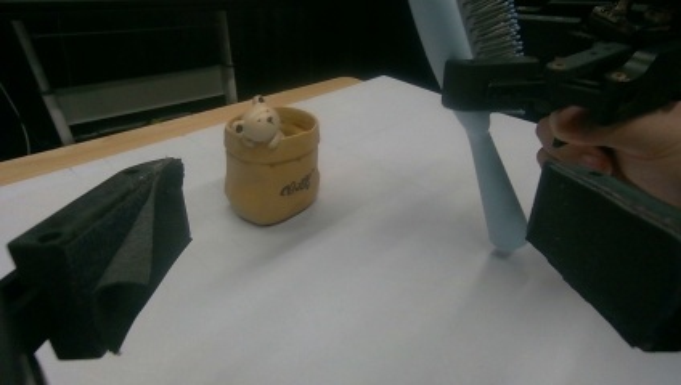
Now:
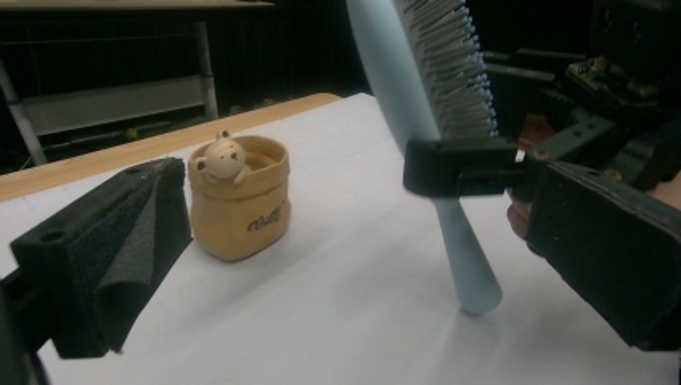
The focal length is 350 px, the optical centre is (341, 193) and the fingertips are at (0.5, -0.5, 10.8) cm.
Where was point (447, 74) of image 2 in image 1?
[481, 5]
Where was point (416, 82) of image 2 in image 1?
[454, 10]
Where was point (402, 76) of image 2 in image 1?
[442, 5]
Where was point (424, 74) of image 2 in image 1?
[461, 3]
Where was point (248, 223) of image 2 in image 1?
[280, 188]
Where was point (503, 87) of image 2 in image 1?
[533, 32]
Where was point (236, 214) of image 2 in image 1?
[270, 178]
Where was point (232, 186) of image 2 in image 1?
[267, 150]
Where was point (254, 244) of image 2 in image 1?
[286, 209]
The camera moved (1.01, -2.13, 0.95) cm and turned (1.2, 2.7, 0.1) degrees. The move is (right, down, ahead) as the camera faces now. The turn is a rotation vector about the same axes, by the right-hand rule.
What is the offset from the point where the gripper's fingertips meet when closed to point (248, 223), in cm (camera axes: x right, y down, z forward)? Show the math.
Same point in image 1: (280, 188)
Lens distortion: small
Without the rotation = (280, 188) rotated by (-1.2, -2.7, -0.1) degrees = (263, 195)
Parallax in y = 195 - 223 = -28 px
Pixels from centre = 195 - 193 = 2 px
Depth = (focal length × move down - pixels from centre × move ahead) / parallax = (350 × (-2.13) - 2 × 0.95) / (-28) = (-745.5 - 1.9) / (-28) = -747.4 / (-28) = 26.7 cm
Right of the camera = (x - centre x) × depth / focal length = (248 - 341) × 26.7 / 350 = -7.1 cm
Down from the camera = (y - centre y) × depth / focal length = (223 - 193) × 26.7 / 350 = 2.3 cm
From the fingertips = (right, down, depth) - fingertips = (-7.1, 2.3, 26.7) - (0.5, -0.5, 10.8) = (-7.6, 2.8, 15.9) cm
Between the fingers? no
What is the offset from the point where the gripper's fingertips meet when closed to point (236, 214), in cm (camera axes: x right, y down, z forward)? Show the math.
Same point in image 1: (270, 178)
Lens distortion: small
Without the rotation = (270, 178) rotated by (-1.2, -2.7, -0.1) degrees = (253, 185)
Parallax in y = 185 - 214 = -29 px
Pixels from centre = 185 - 193 = -8 px
Depth = (focal length × move down - pixels from centre × move ahead) / parallax = (350 × (-2.13) - (-8) × 0.95) / (-29) = (-745.5 - (-7.6)) / (-29) = -737.9 / (-29) = 25.4 cm
Right of the camera = (x - centre x) × depth / focal length = (236 - 341) × 25.4 / 350 = -7.6 cm
Down from the camera = (y - centre y) × depth / focal length = (214 - 193) × 25.4 / 350 = 1.5 cm
From the fingertips = (right, down, depth) - fingertips = (-7.6, 1.5, 25.4) - (0.5, -0.5, 10.8) = (-8.1, 2.0, 14.6) cm
Between the fingers? no
